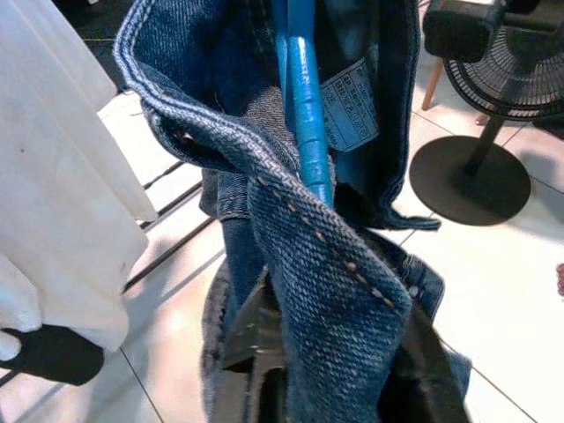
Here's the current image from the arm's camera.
Between the spot at (5, 175) and the spot at (172, 336), the one that lies farther from the camera is the spot at (172, 336).
Straight-line distance, the spot at (490, 88) to the spot at (172, 336): 89.0 cm.
Between the spot at (490, 88) and the spot at (28, 193), the one lying at greater depth is the spot at (490, 88).
The image puts the spot at (24, 87) at a depth of 41.9 cm.
The spot at (138, 394) sits 78.7 cm from the camera.
From the lens, the spot at (462, 87) is about 73.9 cm away.
Between the spot at (5, 175) and the spot at (138, 394), the distance is 59.8 cm.
